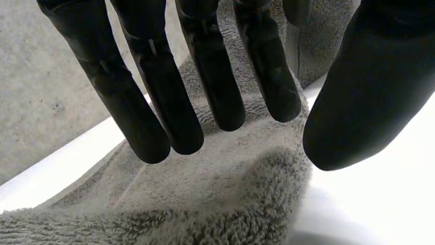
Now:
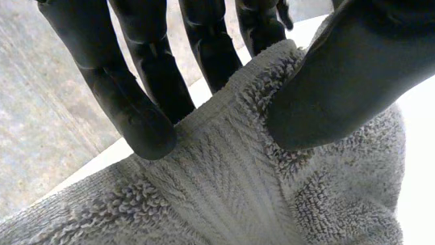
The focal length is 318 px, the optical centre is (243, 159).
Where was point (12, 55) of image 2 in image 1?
out of view
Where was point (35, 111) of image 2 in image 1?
out of view
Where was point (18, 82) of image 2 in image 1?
out of view
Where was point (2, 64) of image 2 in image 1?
out of view
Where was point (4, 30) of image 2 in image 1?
out of view
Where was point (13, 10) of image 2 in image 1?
out of view
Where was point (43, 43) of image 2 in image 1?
out of view
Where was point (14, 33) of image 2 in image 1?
out of view
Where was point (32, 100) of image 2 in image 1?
out of view
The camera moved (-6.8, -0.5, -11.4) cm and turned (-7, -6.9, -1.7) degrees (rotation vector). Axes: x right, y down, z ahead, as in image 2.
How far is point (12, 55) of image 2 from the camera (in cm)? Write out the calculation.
Same point in image 1: out of view, so can't triangulate
Depth by eye ~ 62.2 cm
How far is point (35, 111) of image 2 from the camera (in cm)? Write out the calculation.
Same point in image 1: out of view, so can't triangulate
Depth by eye ~ 65.8 cm
